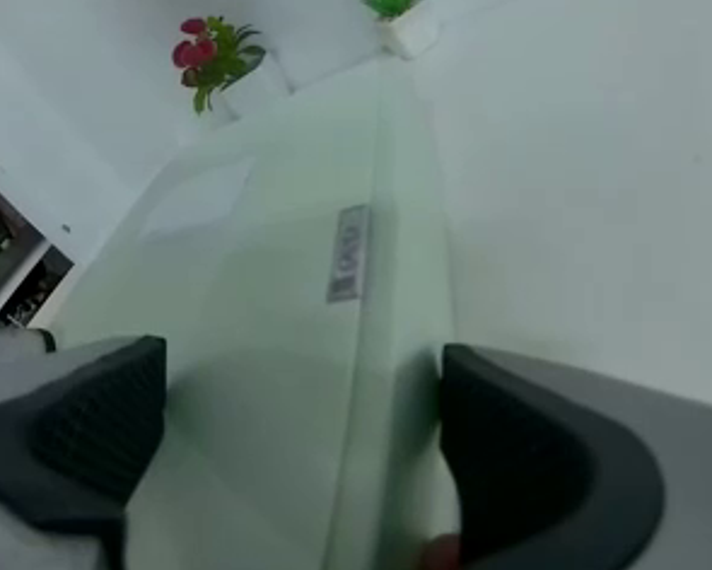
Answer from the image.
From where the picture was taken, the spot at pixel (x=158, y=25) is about 39.1 centimeters away.
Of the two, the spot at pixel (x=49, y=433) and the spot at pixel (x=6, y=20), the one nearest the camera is the spot at pixel (x=49, y=433).
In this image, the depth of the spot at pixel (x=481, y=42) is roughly 27.5 centimeters.
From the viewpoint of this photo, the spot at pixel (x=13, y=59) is 54.6 centimeters away.
